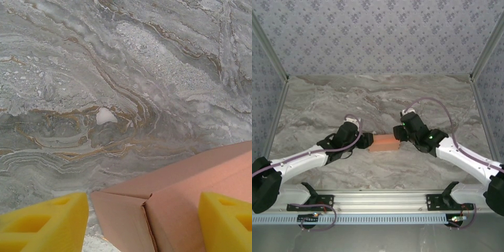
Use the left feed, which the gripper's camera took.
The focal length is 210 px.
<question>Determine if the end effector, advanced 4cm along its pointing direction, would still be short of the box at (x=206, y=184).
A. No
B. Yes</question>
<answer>A. No</answer>
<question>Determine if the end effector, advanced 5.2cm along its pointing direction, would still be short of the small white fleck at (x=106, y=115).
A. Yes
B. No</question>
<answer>A. Yes</answer>
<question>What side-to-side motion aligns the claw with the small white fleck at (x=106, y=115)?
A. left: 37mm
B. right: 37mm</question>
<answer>A. left: 37mm</answer>
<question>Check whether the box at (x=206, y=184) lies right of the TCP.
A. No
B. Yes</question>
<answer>B. Yes</answer>
